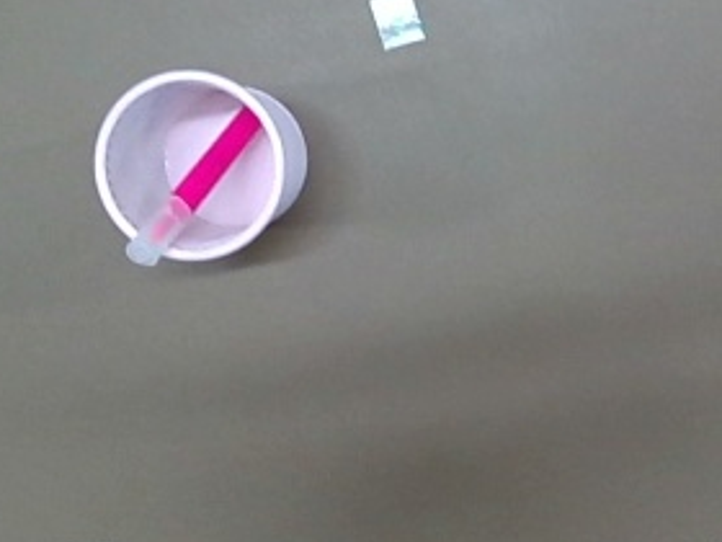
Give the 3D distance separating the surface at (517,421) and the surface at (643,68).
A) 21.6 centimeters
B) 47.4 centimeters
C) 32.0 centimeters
A

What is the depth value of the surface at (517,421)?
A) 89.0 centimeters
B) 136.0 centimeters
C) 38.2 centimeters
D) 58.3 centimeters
D

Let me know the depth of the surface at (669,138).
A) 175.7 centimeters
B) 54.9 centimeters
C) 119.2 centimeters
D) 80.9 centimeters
B

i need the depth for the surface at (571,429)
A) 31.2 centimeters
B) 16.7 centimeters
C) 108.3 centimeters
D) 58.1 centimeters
D

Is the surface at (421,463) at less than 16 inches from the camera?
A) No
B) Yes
A

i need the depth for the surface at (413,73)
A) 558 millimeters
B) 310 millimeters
A

